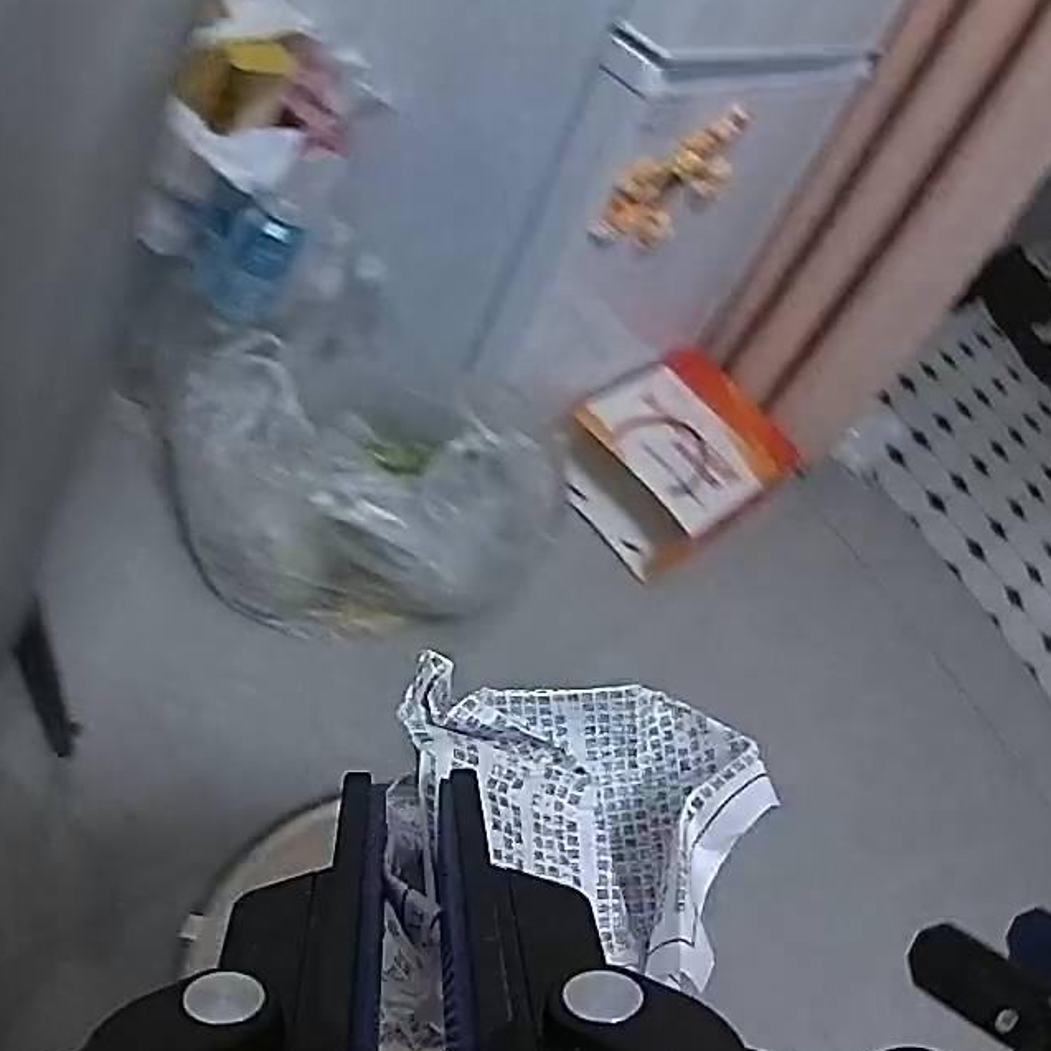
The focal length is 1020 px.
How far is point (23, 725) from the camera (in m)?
0.89
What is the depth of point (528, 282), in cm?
94.7
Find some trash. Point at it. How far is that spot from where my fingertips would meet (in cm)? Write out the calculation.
Where the fingertips would meet: at (398, 811), depth ≈ 13.1 cm
Trash: at (340, 499), depth ≈ 90.8 cm
Forward = object depth − fingertip depth = 90.8 − 13.1 = 77.7 cm
Right of the fingertips ≈ -5.3 cm
Down from the fingertips ≈ -7.8 cm
Total distance = √(forward² + right² + down²) = √(77.7² + (-5.3)² + (-7.8)²) = 78.3 cm
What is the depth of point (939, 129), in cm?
94.6
